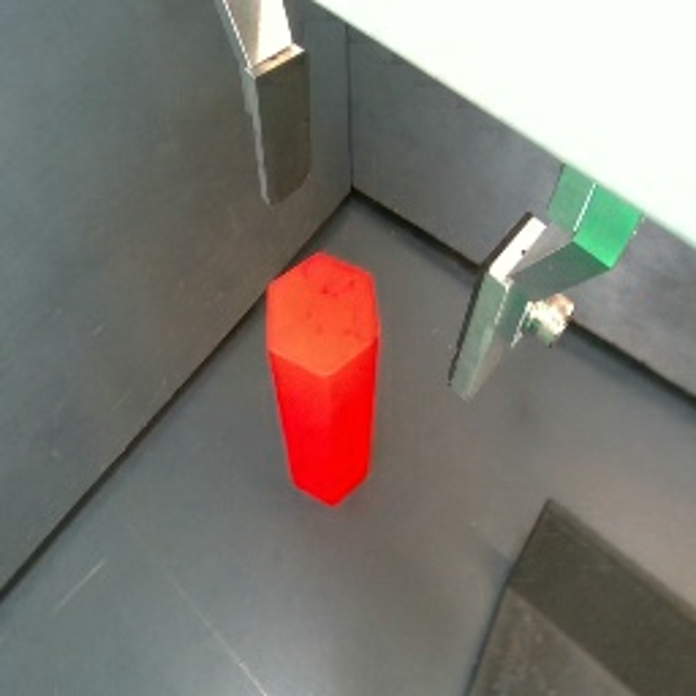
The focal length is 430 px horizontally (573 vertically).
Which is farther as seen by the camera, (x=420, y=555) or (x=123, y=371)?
(x=123, y=371)

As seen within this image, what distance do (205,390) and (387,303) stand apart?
137 mm

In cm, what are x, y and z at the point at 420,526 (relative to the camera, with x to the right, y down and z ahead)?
(4.5, 7.4, 23.9)

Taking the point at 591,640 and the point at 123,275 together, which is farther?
the point at 123,275

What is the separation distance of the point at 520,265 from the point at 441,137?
239 millimetres

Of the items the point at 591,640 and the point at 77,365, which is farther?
the point at 77,365

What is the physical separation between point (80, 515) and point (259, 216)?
0.182 m

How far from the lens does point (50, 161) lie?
0.232m

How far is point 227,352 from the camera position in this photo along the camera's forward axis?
0.295m

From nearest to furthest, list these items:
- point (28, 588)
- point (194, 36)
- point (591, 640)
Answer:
point (591, 640) → point (28, 588) → point (194, 36)

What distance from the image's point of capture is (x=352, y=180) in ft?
1.195

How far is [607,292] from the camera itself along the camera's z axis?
28.2 cm

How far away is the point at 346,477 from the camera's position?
23.0cm

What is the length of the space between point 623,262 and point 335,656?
256mm

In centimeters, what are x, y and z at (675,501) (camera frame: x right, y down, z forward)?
(19.4, 6.5, 24.4)

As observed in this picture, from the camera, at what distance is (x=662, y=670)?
0.623ft

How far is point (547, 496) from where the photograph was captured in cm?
24.7

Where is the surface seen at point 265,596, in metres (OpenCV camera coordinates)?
(-0.039, 0.097, 0.223)

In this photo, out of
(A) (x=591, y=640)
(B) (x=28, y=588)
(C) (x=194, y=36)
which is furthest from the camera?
(C) (x=194, y=36)

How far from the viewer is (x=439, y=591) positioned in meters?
0.223

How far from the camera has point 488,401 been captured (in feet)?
0.905

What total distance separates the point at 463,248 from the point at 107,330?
24.7 cm

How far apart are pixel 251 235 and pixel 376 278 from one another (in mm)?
96
